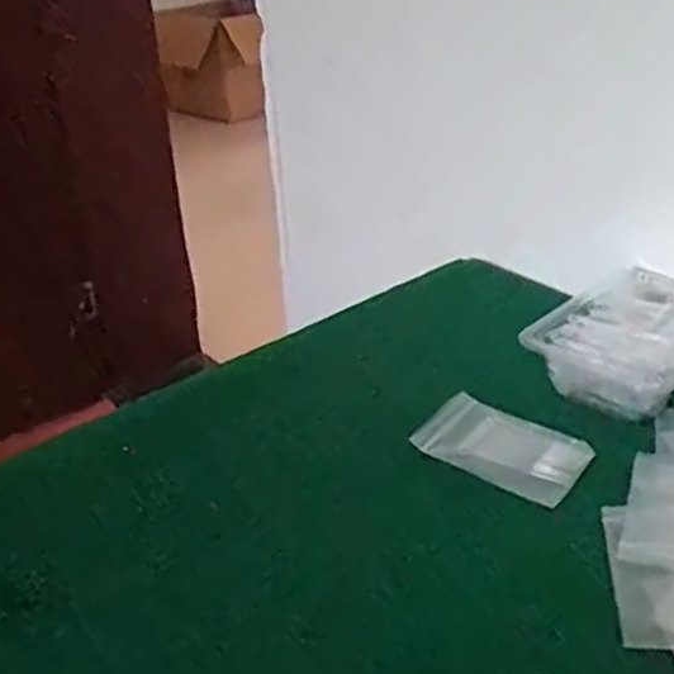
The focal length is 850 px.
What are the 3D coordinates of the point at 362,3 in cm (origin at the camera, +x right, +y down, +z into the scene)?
(3.1, -40.4, 100.4)

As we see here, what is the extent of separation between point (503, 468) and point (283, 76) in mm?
660

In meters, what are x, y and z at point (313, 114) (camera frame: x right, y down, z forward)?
(-0.031, -0.297, 1.121)

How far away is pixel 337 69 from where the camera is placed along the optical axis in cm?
106.3

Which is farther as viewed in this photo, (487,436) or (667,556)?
(487,436)

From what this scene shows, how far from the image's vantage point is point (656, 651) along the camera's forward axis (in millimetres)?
479

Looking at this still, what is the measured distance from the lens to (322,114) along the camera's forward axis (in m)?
1.111

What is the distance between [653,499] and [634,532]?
0.038 metres

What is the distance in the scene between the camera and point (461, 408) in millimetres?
680

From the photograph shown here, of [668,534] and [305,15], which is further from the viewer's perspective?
[305,15]

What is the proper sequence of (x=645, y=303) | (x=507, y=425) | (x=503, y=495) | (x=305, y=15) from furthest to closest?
(x=305, y=15) → (x=645, y=303) → (x=507, y=425) → (x=503, y=495)

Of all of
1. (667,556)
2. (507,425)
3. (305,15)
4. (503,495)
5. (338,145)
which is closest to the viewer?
(667,556)

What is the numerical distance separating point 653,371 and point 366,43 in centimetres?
58.8

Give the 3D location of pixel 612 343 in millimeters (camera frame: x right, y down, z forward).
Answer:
(222, 6, 681)

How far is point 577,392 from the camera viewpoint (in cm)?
67.4

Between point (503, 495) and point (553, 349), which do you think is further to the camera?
point (553, 349)

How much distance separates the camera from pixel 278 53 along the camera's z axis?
1065mm

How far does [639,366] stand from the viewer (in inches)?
25.70

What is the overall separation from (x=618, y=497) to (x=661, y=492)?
0.030 m

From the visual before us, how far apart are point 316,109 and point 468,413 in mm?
584

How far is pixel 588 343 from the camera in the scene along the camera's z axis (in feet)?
2.254

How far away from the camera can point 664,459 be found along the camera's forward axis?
0.612m

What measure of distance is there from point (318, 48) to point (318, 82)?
0.057m
